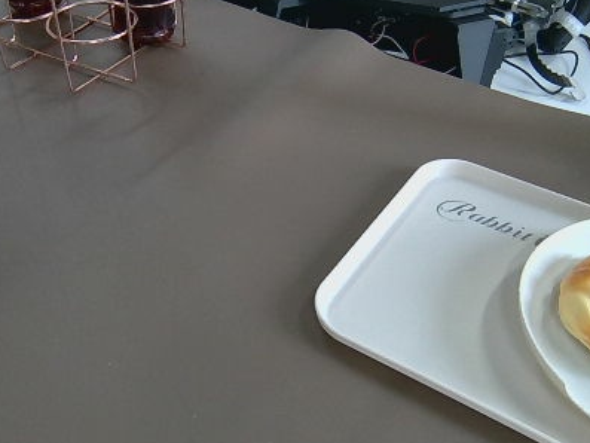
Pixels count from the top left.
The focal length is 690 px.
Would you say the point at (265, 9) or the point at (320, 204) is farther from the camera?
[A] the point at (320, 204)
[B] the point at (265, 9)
B
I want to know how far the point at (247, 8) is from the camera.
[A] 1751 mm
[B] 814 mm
B
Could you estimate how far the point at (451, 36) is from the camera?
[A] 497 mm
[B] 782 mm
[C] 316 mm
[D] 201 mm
B
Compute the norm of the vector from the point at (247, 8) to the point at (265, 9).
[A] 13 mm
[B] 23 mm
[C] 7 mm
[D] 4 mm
B
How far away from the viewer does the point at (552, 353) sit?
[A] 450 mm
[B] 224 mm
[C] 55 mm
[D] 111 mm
A
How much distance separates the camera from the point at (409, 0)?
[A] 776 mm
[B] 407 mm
A
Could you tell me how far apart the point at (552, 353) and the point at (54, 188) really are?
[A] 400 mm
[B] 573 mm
A
